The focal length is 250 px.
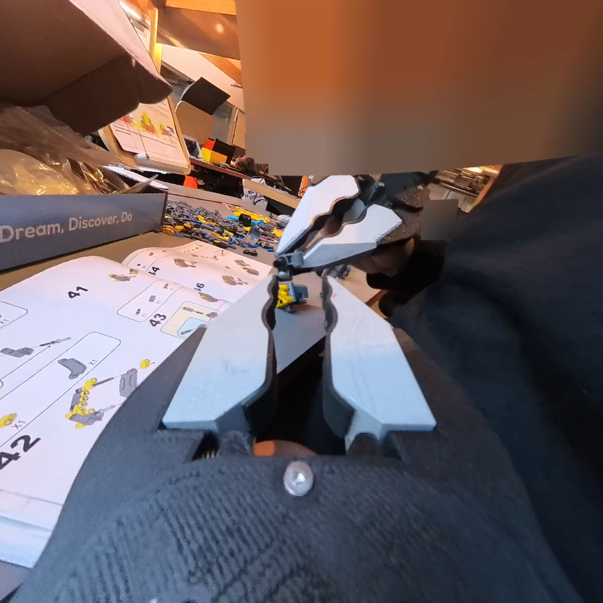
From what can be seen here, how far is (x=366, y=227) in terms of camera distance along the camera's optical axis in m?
0.176

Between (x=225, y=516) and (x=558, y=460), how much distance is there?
0.117 metres

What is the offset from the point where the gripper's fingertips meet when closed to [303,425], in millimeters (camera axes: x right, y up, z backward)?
(2, -97, -15)

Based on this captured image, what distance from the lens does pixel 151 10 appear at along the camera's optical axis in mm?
4796

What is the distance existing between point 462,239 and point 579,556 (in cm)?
17.6

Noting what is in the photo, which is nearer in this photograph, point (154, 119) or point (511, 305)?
point (511, 305)

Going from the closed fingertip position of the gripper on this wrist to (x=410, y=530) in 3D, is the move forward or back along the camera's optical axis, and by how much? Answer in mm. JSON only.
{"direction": "back", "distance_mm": 109}

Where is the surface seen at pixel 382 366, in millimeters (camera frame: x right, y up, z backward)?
(25, -20, -78)

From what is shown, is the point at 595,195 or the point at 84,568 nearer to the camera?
the point at 84,568

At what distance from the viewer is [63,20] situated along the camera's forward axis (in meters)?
0.206

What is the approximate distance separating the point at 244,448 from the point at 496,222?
19.9 cm

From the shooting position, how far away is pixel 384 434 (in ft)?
0.206

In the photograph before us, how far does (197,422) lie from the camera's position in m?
0.063

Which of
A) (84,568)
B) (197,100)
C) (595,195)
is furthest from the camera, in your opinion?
(197,100)

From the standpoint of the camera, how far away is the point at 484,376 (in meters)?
0.130

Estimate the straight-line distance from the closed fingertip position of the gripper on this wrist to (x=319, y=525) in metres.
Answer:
0.121

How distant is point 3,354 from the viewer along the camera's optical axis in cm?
12.4

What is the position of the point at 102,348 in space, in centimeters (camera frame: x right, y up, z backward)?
(-11.3, -2.7, -14.4)

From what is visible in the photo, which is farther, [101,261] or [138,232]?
[138,232]

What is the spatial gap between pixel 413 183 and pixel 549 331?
15.4cm

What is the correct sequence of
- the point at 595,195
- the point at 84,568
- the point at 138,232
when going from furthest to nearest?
the point at 138,232
the point at 595,195
the point at 84,568

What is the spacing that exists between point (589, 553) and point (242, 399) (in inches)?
4.48

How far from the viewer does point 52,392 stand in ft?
0.385

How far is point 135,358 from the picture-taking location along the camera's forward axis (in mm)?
146

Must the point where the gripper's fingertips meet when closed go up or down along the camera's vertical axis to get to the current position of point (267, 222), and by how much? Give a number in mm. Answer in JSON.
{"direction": "up", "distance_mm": 210}

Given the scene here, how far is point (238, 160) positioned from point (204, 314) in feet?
12.722

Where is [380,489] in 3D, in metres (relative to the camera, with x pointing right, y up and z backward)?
(0.015, -0.036, -0.048)
